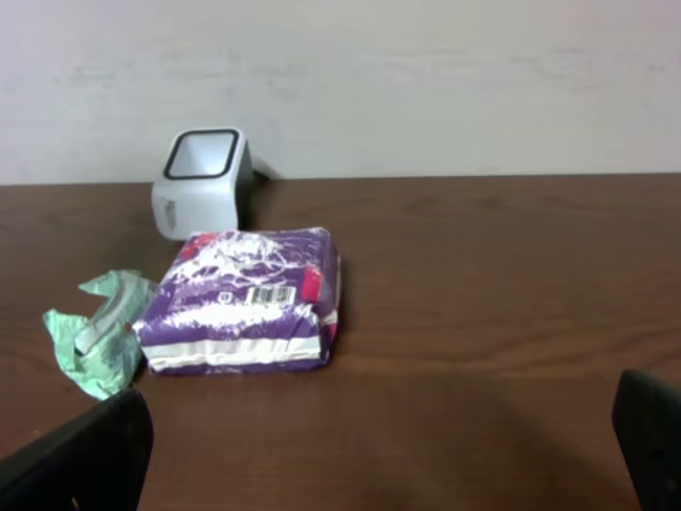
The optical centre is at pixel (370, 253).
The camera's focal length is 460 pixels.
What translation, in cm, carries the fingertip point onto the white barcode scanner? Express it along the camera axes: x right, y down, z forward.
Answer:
(-17.1, -10.3, 37.4)
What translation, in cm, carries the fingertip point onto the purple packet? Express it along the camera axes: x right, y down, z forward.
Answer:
(-8.5, 0.7, 20.6)
